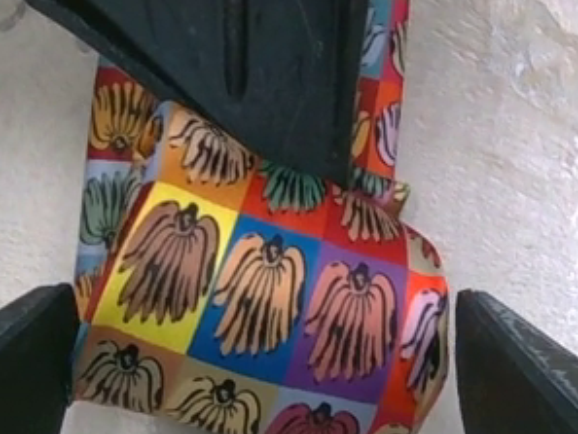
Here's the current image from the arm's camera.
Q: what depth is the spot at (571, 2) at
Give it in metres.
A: Somewhere near 0.21 metres.
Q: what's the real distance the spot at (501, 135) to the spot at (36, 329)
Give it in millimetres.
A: It comes to 124 millimetres.
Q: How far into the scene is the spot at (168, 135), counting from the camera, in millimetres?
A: Around 144 millimetres.
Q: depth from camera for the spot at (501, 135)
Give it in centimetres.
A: Depth: 20 centimetres.
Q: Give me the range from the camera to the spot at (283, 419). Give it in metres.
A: That's 0.15 metres.
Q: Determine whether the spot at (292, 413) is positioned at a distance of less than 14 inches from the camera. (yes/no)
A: Yes.
